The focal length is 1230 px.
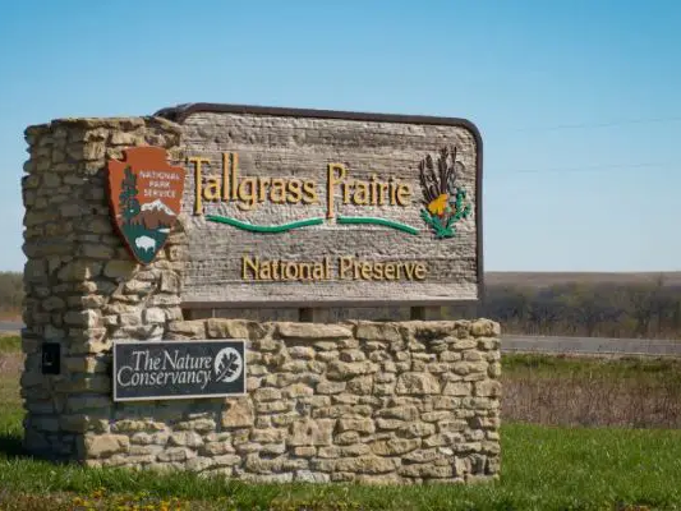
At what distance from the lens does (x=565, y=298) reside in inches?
2281

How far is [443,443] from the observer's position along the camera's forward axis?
492 inches

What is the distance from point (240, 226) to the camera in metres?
11.6

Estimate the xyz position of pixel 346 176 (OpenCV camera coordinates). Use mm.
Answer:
(64, -783, 12276)

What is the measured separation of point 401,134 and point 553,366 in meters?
15.7

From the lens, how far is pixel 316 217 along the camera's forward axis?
12068mm

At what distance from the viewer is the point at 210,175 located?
1144cm

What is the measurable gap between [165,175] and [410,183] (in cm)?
287

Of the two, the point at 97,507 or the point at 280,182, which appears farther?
the point at 280,182

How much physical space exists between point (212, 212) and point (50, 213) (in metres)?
1.49

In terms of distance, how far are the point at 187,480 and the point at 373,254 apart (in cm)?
336

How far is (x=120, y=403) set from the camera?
1069 centimetres

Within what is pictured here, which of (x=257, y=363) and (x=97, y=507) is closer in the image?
(x=97, y=507)

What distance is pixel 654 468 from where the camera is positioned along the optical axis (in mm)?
14232

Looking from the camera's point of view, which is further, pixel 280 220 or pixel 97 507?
pixel 280 220

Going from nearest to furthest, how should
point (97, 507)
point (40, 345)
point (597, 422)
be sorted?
point (97, 507)
point (40, 345)
point (597, 422)

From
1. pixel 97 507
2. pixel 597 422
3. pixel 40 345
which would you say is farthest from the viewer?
pixel 597 422

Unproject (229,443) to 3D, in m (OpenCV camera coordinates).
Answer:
(-1.02, 1.72, 11.23)

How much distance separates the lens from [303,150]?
1200cm

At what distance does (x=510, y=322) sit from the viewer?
1611 inches

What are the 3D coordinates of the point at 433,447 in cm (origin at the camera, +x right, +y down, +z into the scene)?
(94, 194, 1242)

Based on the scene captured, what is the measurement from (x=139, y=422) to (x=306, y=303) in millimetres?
2092

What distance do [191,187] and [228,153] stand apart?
51 cm
